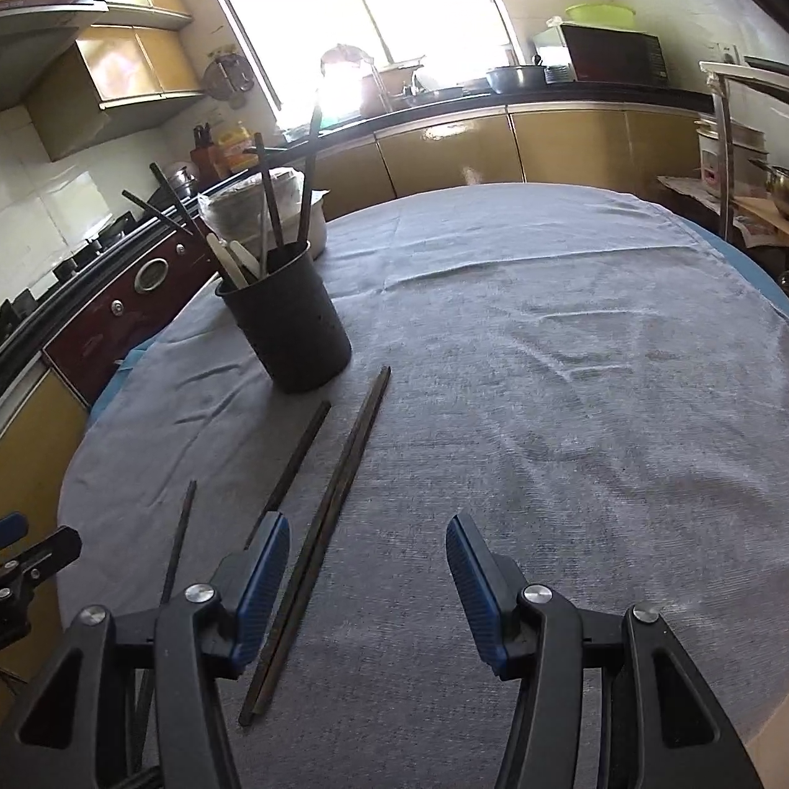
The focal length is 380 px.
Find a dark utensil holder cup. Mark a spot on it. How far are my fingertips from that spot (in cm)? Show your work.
Where the fingertips would meet: at (366, 524), depth ≈ 12.9 cm
Dark utensil holder cup: at (286, 317), depth ≈ 26.3 cm
Forward = object depth - fingertip depth = 26.3 - 12.9 = 13.4 cm
Right of the fingertips ≈ -5.6 cm
Down from the fingertips ≈ -11.0 cm
Distance = sqrt(forward^2 + right^2 + down^2) = sqrt(13.4^2 + (-5.6)^2 + (-11.0)^2) = 18.2 cm
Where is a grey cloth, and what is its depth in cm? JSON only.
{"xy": [634, 428], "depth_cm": 18.1}
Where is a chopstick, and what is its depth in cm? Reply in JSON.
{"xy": [286, 624], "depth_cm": 17.7}
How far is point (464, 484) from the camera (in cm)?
20.2
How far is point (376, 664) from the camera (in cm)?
15.0
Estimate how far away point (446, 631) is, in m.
0.151
